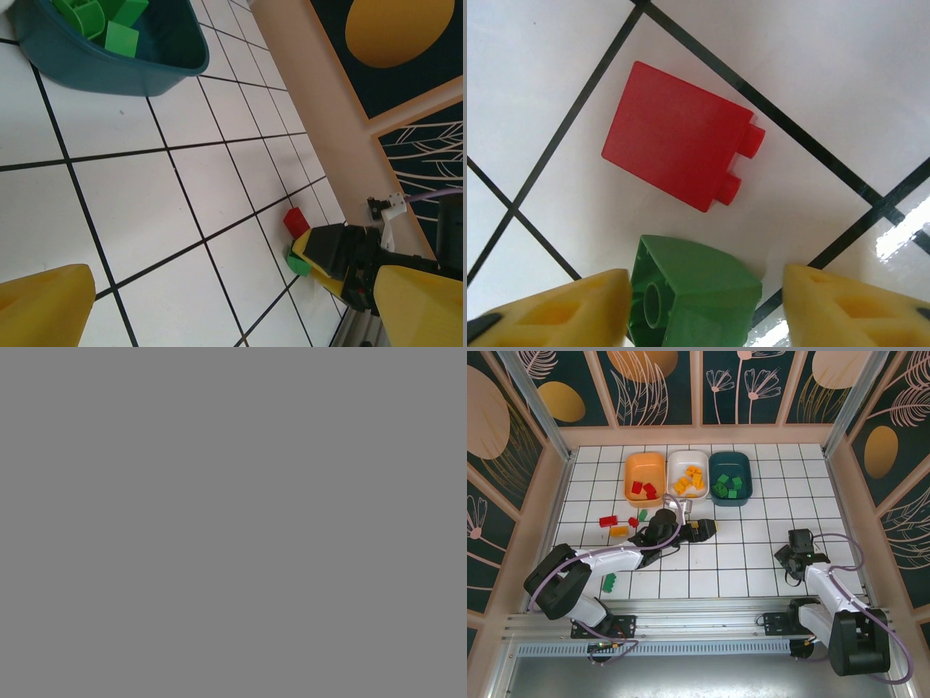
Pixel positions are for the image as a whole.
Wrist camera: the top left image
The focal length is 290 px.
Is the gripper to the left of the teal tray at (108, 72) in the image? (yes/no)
no

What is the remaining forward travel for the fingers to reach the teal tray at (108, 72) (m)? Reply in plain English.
To be level with the teal tray at (108, 72), the gripper must still advance 0.157 metres.

